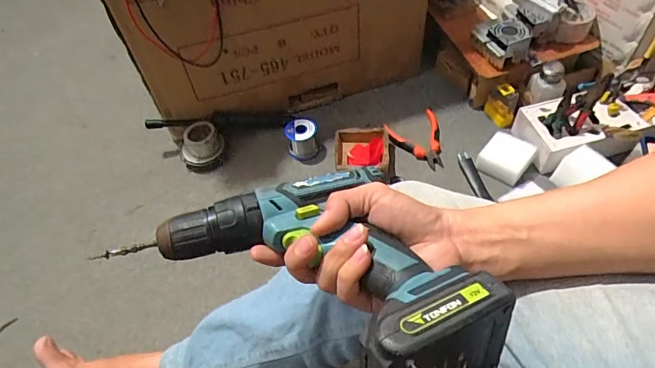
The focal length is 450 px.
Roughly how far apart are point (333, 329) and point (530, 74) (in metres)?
0.728

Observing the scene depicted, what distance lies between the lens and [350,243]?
318mm

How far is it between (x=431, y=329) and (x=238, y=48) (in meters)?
0.755

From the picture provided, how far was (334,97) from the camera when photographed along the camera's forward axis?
3.481ft

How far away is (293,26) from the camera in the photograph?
0.857m

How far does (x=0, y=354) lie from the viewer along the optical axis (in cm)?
75.0

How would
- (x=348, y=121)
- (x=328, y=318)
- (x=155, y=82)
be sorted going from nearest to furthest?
(x=328, y=318), (x=155, y=82), (x=348, y=121)

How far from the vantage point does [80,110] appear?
1120 mm

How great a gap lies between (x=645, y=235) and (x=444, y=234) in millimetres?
145

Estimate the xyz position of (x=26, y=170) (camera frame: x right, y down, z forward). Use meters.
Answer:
(-0.687, -0.030, 1.024)

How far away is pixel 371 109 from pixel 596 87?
0.470 m

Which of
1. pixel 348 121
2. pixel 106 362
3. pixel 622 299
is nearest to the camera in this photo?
pixel 622 299

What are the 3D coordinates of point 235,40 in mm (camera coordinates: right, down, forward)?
(-175, -275, 860)

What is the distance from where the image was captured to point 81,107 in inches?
44.27

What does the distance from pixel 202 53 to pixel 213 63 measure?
30 mm

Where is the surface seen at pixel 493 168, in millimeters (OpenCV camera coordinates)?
(321, -31, 871)

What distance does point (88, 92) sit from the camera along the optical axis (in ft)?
3.792

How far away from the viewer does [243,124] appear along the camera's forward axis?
1023 mm

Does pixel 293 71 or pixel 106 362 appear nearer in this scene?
pixel 106 362

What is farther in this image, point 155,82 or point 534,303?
point 155,82

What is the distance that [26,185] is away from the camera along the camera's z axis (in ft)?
3.243

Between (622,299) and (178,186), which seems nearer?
(622,299)

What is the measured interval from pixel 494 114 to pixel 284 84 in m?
0.452
